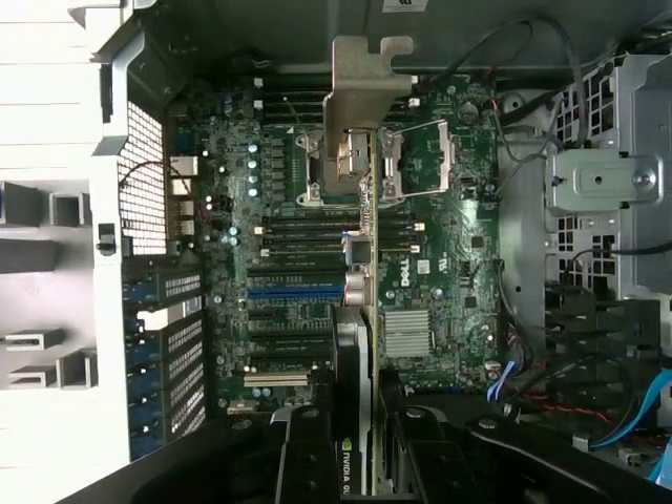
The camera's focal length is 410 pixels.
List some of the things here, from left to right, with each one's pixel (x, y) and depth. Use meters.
1. green motherboard: [275, 266]; 0.394 m
2. silver heatsink: [406, 333]; 0.397 m
3. blue cable: [492, 394]; 0.309 m
4. black cable: [519, 351]; 0.401 m
5. black cable: [530, 106]; 0.410 m
6. black cable: [554, 141]; 0.401 m
7. black cable: [627, 408]; 0.312 m
8. blue cable: [653, 392]; 0.302 m
9. black cable: [665, 247]; 0.320 m

